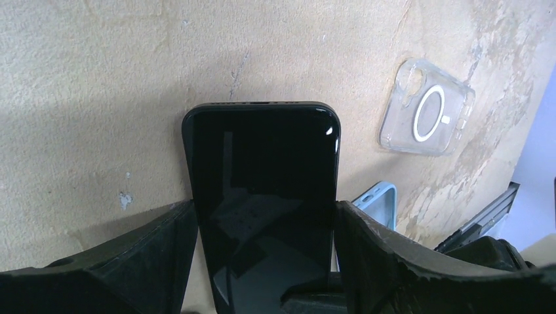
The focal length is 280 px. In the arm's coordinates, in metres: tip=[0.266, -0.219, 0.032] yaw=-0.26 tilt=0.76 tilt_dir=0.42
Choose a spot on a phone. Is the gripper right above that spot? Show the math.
Phone: at (261, 145)
Where the gripper would land: (267, 207)
Error right in the image ≈ -0.005 m
Error up in the image ≈ 0.036 m
Image right, in the arm's axes = (cos(yaw), sin(yaw)) = (cos(-0.26), sin(-0.26)) = (0.966, -0.257)
Image up, in the arm's axes = (-sin(yaw), cos(yaw)) = (0.257, 0.966)
Move = error right * image right + error up * image up = -0.005 * (0.966, -0.257) + 0.036 * (0.257, 0.966) = (0.004, 0.036) m
Goal = tip + move = (0.266, -0.219) + (0.004, 0.036) = (0.270, -0.183) m
Distance to move = sqrt(0.004^2 + 0.036^2) = 0.036 m
Lined up (within 0.02 m)? 0.036 >= 0.02, so no
